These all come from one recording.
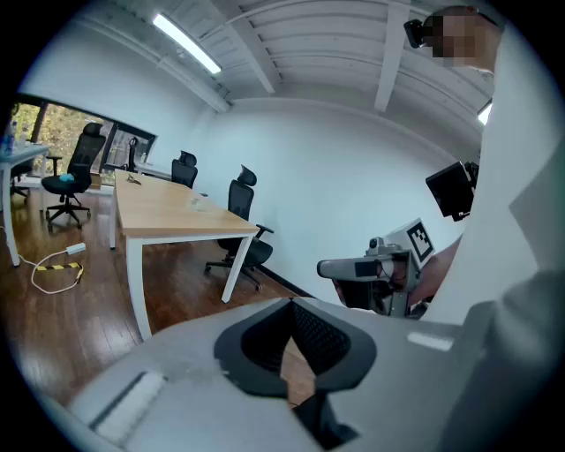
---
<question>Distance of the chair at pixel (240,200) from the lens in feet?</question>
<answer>About 4.4 feet.</answer>
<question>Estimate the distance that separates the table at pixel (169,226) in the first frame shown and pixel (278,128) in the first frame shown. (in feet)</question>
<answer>Estimated: 6.8 feet.</answer>
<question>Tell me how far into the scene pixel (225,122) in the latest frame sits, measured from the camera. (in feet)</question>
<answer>Estimated at 7.0 feet.</answer>
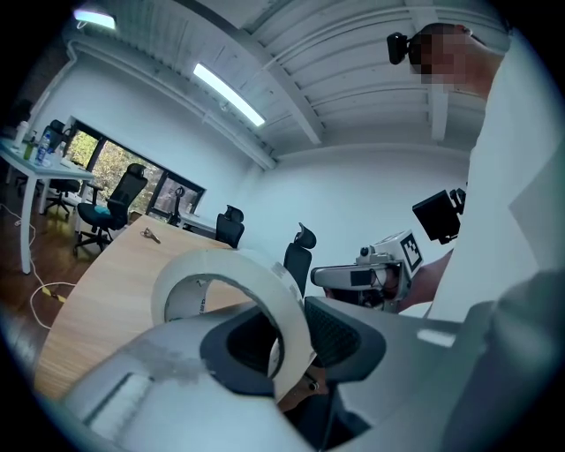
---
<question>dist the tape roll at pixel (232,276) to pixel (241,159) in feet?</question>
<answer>Roughly 11.7 feet in a straight line.</answer>
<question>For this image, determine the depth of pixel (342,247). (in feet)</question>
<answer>Maybe 4.4 feet.</answer>
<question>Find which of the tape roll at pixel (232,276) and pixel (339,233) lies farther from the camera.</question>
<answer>Pixel (339,233) is the more distant one.</answer>
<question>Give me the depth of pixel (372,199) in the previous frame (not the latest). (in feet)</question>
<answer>It's 4.6 feet away.</answer>
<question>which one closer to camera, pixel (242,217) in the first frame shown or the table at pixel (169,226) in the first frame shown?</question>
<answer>The table at pixel (169,226) in the first frame shown, I think.</answer>
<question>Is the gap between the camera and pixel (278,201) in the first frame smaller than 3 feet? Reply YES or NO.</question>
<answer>NO.</answer>
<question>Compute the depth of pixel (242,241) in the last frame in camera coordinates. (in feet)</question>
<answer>Close to 8.1 feet.</answer>
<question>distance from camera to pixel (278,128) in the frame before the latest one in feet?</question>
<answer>Maybe 5.8 feet.</answer>
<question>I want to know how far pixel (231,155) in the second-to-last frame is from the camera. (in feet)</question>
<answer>It's 6.7 feet away.</answer>
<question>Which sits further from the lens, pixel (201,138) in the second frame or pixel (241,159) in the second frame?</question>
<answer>pixel (241,159) in the second frame</answer>
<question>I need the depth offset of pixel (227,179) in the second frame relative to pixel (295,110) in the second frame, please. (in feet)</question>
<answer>4.8 feet behind.</answer>
